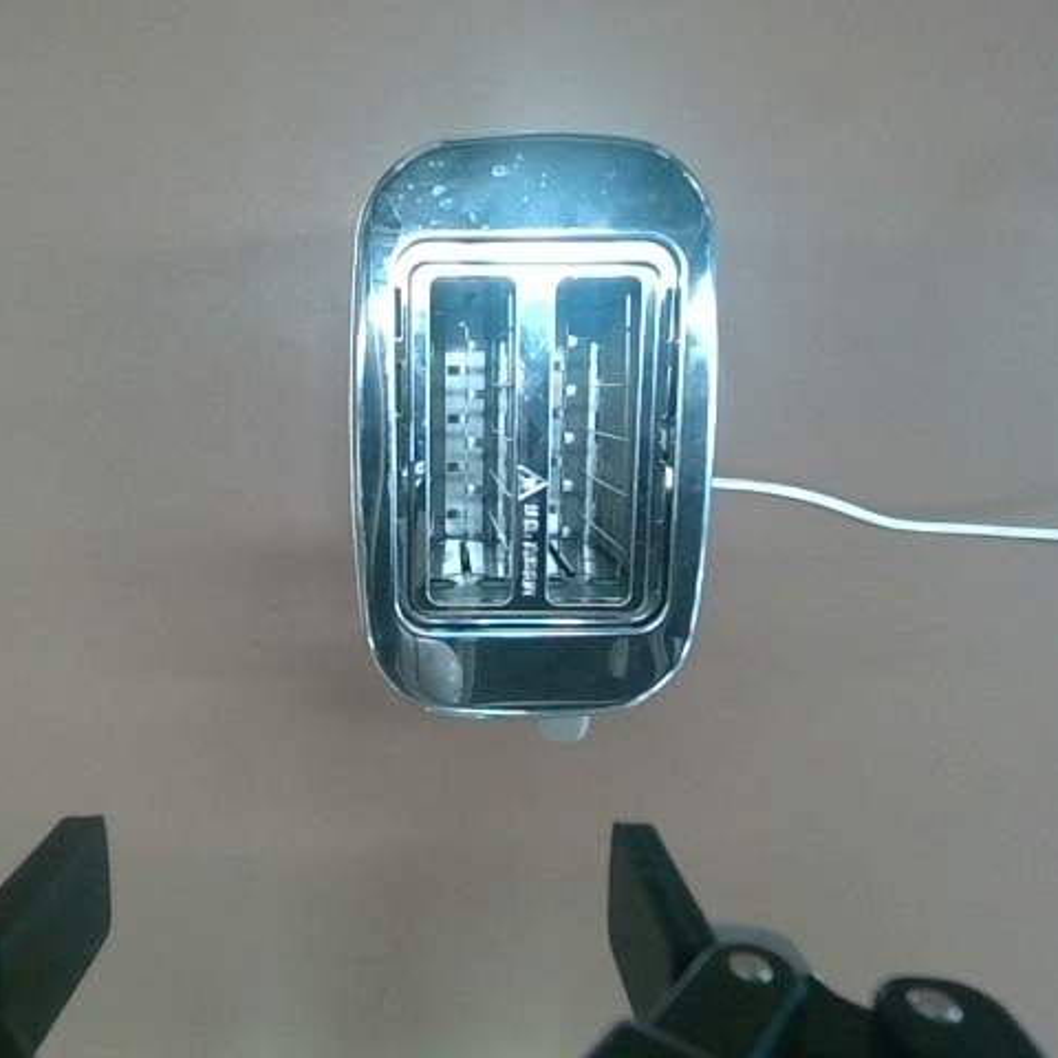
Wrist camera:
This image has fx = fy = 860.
The estimated width of the toaster is 154 millimeters.
At its longest, the toaster measures roughly 246 millimeters.
The toaster lies at roughly 367 millimeters from the camera.
